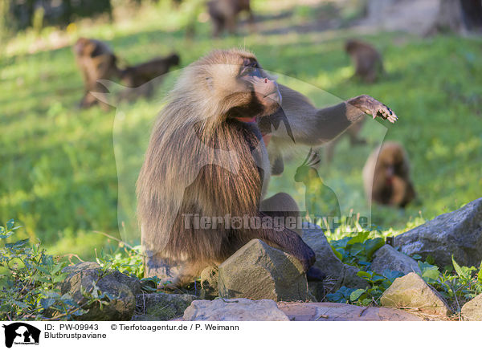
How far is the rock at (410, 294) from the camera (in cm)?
305.1
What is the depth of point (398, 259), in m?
3.740
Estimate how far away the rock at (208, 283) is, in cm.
355.7
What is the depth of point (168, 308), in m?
3.336
